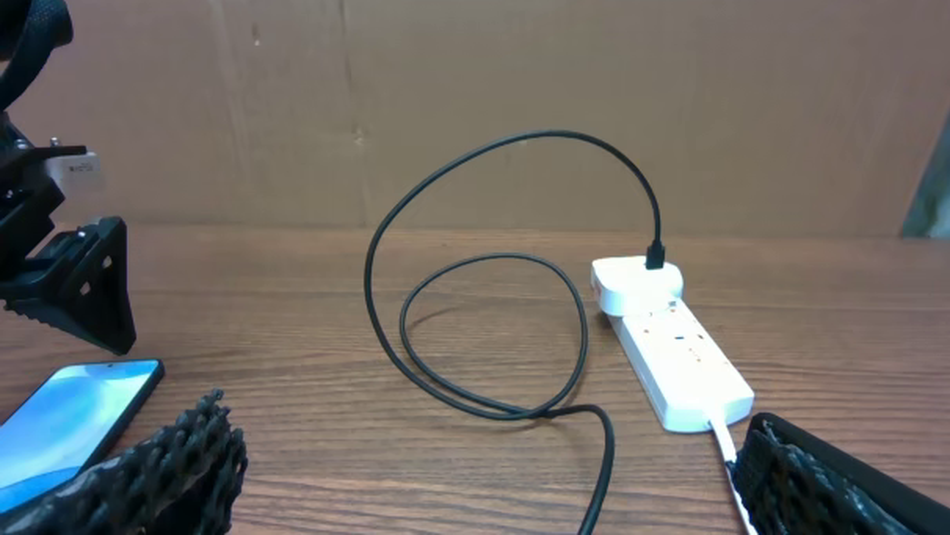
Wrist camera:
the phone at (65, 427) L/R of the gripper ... left
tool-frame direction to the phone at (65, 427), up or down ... down
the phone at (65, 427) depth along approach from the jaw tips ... 17.4 centimetres
